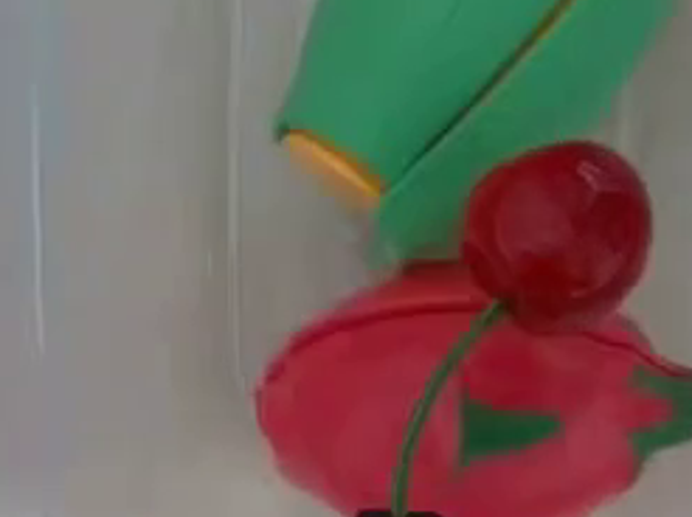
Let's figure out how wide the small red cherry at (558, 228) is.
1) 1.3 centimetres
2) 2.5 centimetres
2
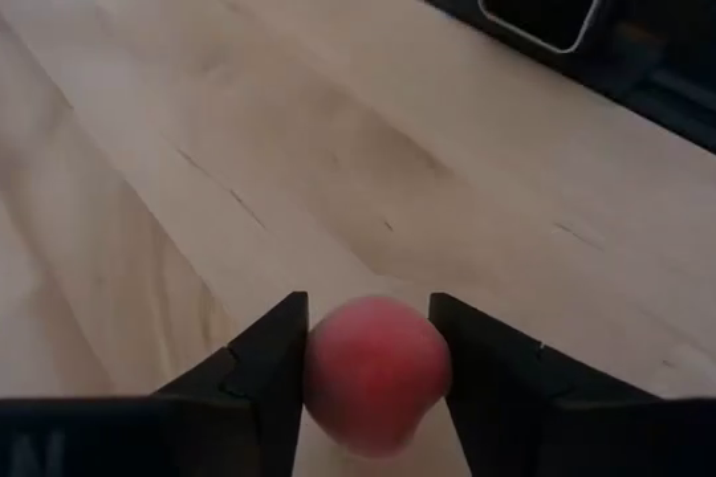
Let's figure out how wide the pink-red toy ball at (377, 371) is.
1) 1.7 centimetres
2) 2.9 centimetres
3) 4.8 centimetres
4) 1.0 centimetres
2
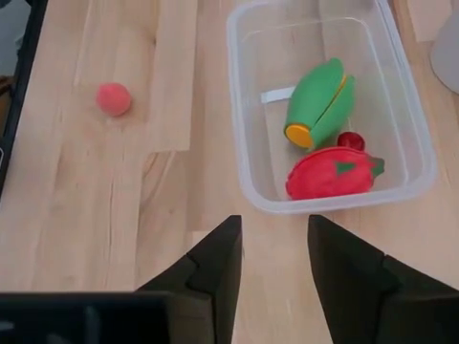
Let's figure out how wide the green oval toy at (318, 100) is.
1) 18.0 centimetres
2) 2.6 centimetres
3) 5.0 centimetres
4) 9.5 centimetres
3
